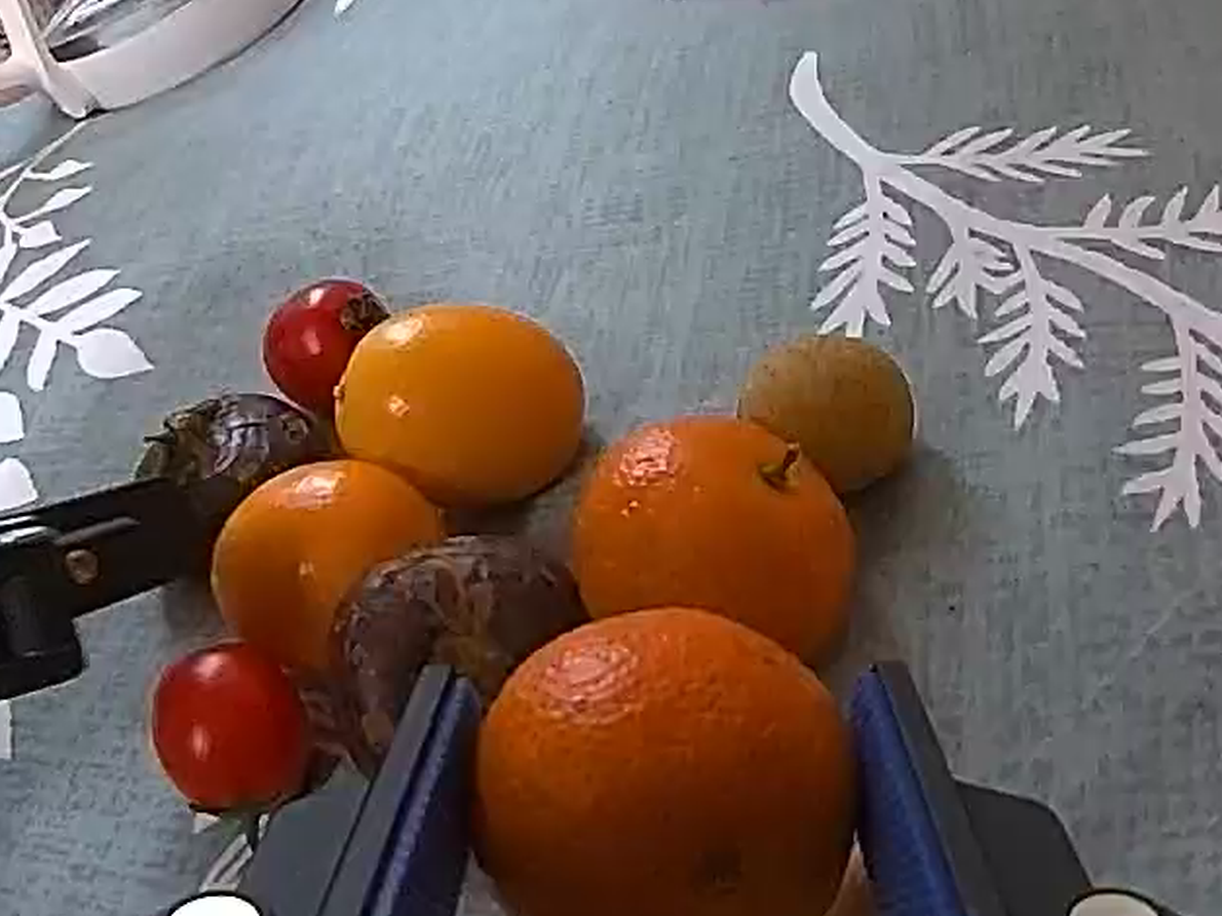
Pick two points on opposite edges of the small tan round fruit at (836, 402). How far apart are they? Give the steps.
True size: about 2.8 cm
Edge pixels: (770, 349), (907, 459)
Size in pixels = sqrt((907 - 770)^2 + (459 - 349)^2) = 176 px
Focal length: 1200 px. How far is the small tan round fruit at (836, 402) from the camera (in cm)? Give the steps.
Depth = focal length * true size / size in pixels = 1200 * 2.8 / 176 = 19.1 cm
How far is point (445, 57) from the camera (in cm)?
38.6
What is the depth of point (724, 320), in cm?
24.1
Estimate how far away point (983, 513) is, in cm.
18.4
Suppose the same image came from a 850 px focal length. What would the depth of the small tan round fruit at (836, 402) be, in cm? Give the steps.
Depth = focal length * true size / size in pixels = 850 * 2.8 / 176 = 13.5 cm
